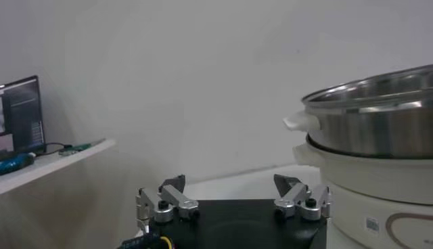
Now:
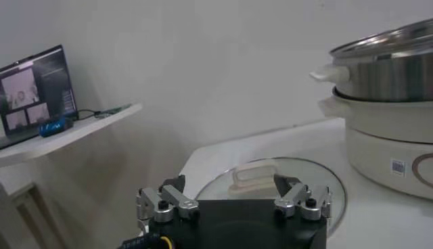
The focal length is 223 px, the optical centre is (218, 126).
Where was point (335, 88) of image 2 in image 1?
[309, 135]
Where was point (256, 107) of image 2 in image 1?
[234, 146]
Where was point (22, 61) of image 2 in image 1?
out of view
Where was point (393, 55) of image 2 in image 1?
[360, 109]
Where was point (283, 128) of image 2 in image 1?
[262, 168]
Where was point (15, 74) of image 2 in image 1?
out of view
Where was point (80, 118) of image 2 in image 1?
[47, 152]
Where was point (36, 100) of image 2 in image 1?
[2, 131]
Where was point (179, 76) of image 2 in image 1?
[157, 112]
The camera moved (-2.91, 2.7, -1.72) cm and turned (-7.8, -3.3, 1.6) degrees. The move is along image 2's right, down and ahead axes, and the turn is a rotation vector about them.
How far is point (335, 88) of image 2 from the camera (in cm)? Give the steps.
Same point in image 1: (309, 135)
Lens distortion: small
Without the rotation = (309, 135) rotated by (7.8, 3.3, -1.6) degrees = (325, 102)
Shift in y = 102 − 88 = 14 px
Pixels from centre = 102 − 126 = -24 px
Depth = (focal length × move down − pixels from centre × move ahead) / shift = (223 × 2.7 − (-24) × (-1.72)) / 14 = (602.1 − 41.28) / 14 = 560.82 / 14 = 40.1 cm
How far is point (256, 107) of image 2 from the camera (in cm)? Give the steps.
Same point in image 1: (234, 146)
Lens distortion: small
Without the rotation = (234, 146) rotated by (7.8, 3.3, -1.6) degrees = (247, 115)
Shift in x = 247 − 256 = -9 px, too small to triangulate
Depth by eye ≈ 72.4 cm
